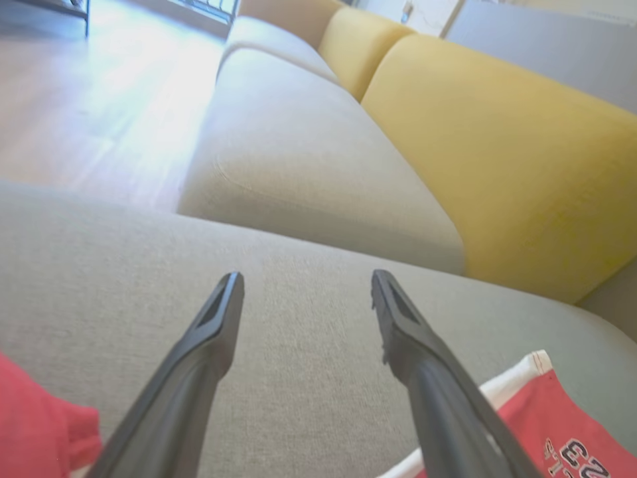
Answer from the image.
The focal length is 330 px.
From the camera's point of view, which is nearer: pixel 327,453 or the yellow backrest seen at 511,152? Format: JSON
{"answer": "pixel 327,453"}
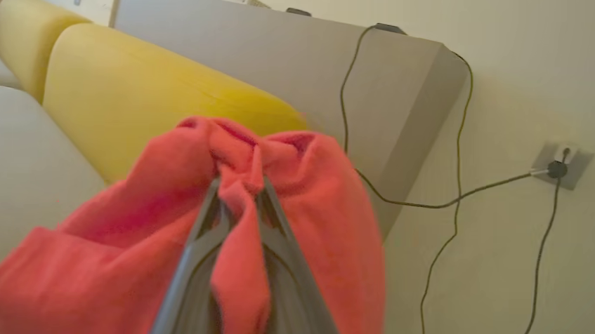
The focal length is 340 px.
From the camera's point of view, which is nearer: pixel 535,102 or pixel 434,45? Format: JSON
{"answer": "pixel 434,45"}
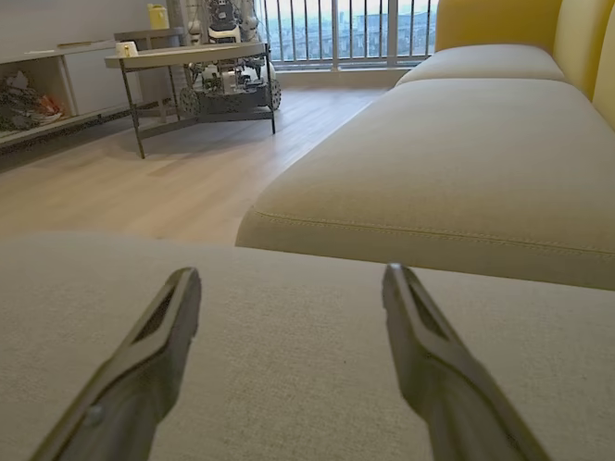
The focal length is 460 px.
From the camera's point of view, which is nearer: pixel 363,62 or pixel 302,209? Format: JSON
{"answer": "pixel 302,209"}
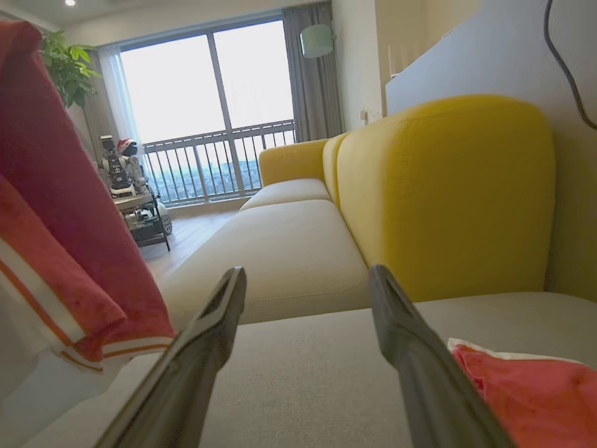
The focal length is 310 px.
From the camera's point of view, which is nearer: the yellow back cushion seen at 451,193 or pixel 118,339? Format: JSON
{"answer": "pixel 118,339"}
